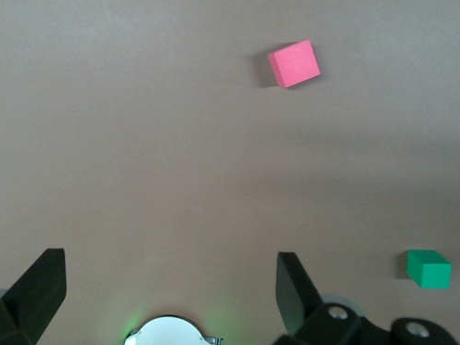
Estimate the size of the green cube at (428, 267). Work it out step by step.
Actual size ≈ 7.1 cm
Opposite edges: (428, 249), (428, 288)
Apparent size = 288 − 249 = 39 px
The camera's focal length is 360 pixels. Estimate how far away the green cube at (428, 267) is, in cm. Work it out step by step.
Depth = focal length × actual size ÷ apparent size = 360 × 7.1 ÷ 39 = 65.5 cm
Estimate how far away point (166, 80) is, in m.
0.65
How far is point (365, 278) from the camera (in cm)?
70.3
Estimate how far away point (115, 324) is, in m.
0.75
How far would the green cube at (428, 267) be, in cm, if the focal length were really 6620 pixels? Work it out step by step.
Depth = focal length × actual size ÷ apparent size = 6620 × 7.1 ÷ 39 = 1205.2 cm
